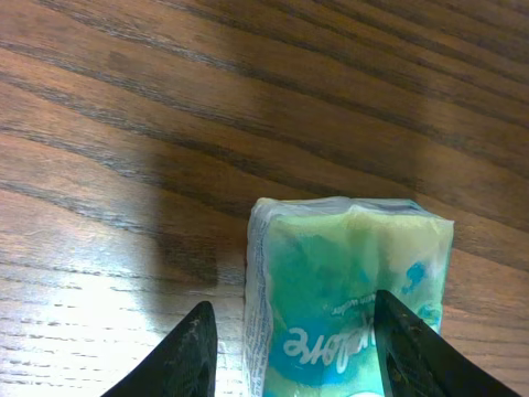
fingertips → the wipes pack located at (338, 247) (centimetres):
2.9
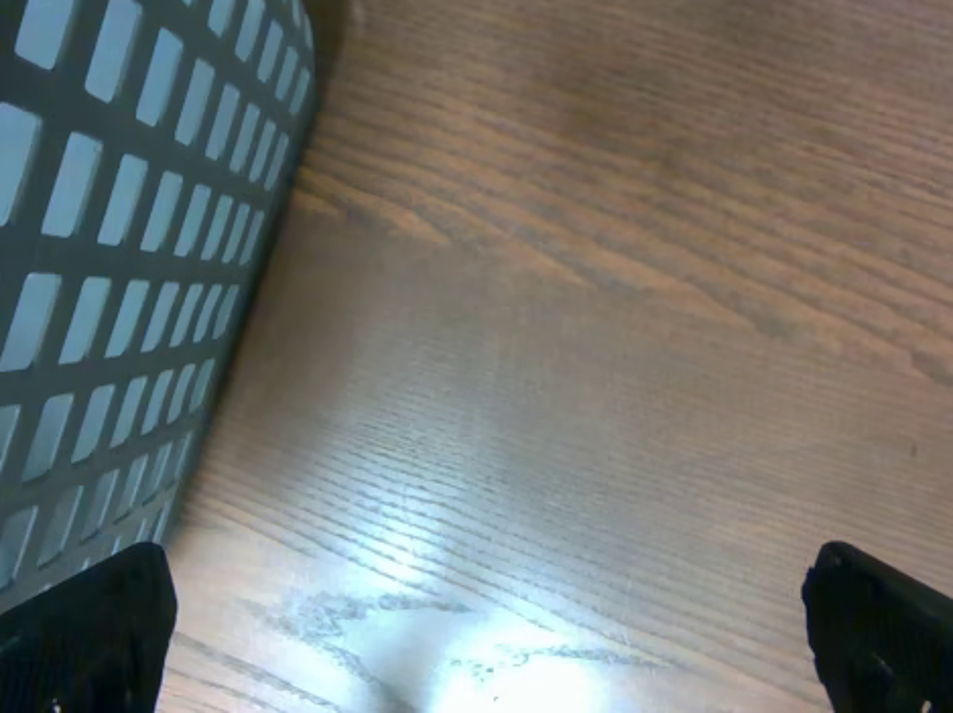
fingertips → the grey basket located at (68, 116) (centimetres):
14.7
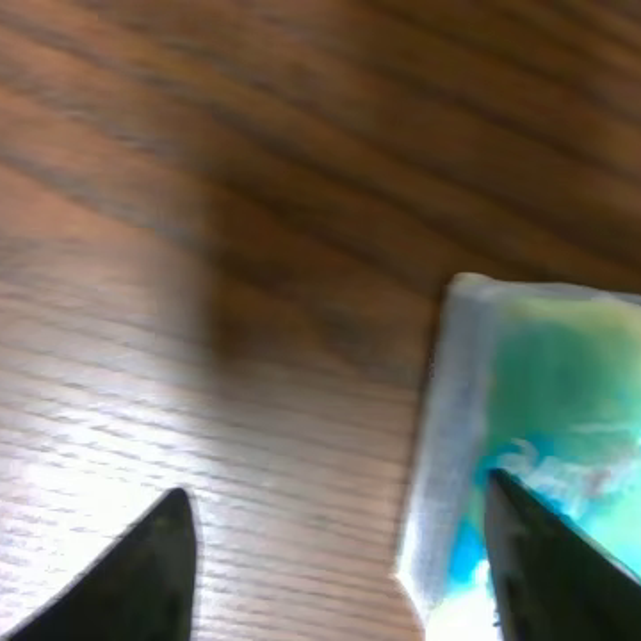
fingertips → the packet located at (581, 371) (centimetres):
5.4
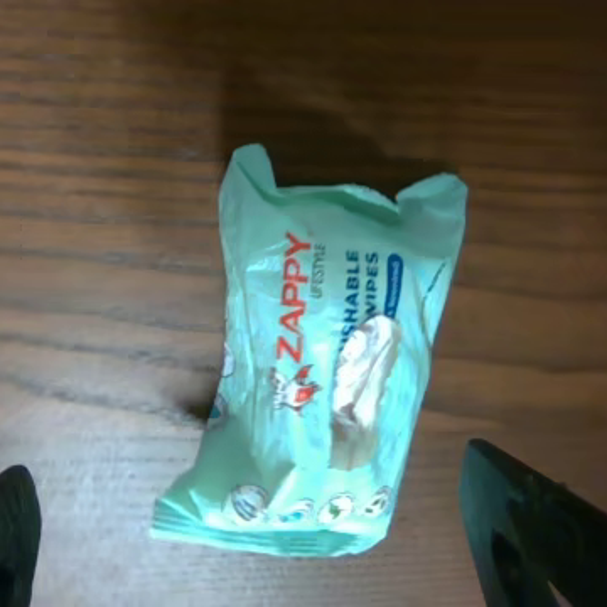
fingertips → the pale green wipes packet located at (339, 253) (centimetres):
6.9
